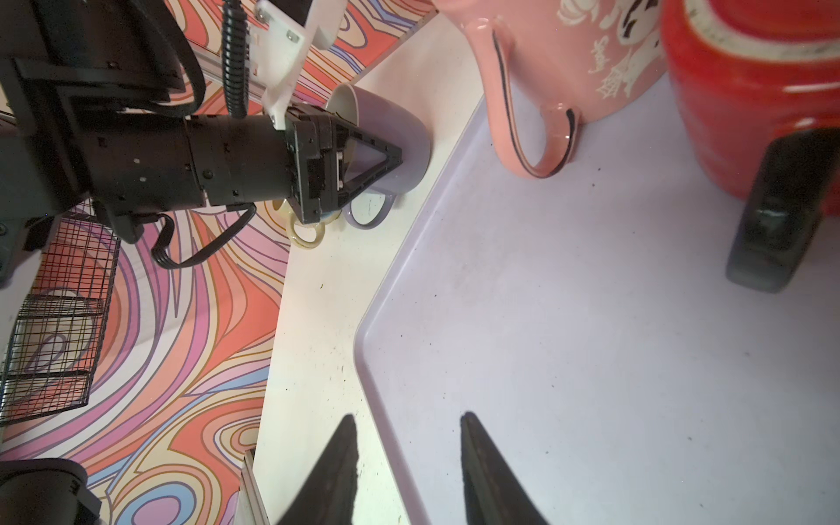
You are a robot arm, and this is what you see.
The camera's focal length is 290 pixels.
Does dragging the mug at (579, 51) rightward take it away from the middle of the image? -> Yes.
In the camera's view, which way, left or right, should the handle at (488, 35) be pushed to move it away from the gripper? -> Right.
